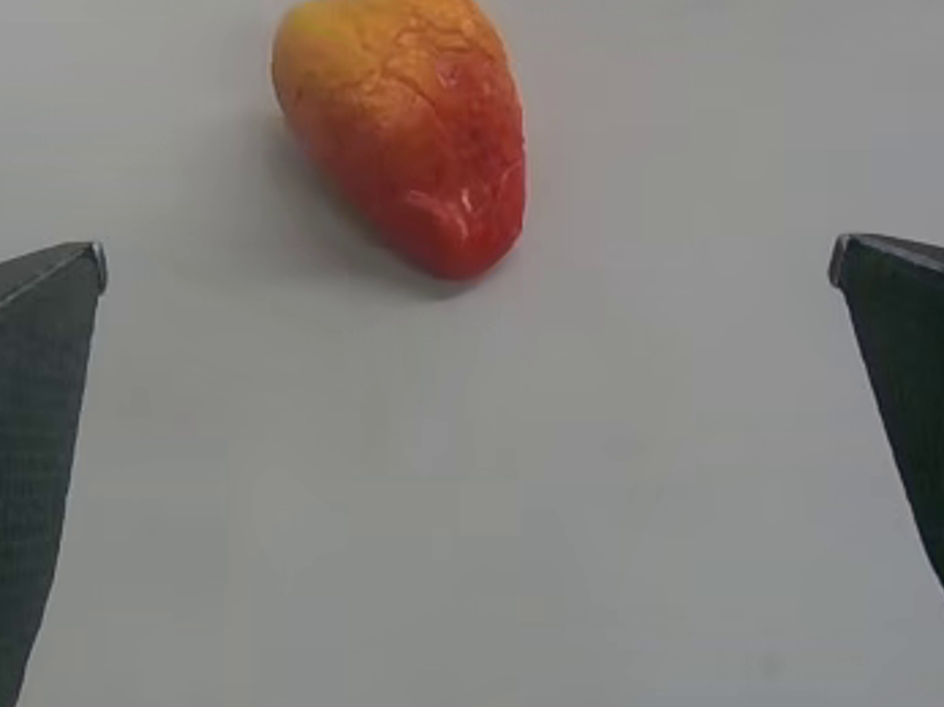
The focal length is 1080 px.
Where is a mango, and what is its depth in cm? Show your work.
Position in the image: (409, 121)
Edge pixels: (316, 167), (520, 93)
Span in the image = √((520 - 316)² + (167 - 93)²) = 217 px
Actual span ≈ 4.9 cm
Depth = focal length × actual span / span in the image = 1080 × 4.9 / 217 = 24.4 cm
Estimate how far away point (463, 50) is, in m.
0.235
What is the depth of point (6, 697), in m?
0.073
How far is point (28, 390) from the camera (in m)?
0.080
